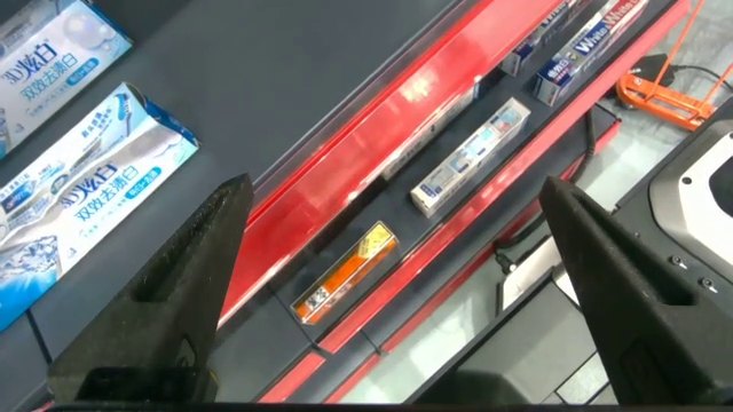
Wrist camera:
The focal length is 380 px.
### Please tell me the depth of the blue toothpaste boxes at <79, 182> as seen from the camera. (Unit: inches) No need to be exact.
7 inches.

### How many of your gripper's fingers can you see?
Two fingers.

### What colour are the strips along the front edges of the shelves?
The strips along the shelf edges are red.

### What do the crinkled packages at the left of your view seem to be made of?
They seem to be made of thin, glossy plastic film.

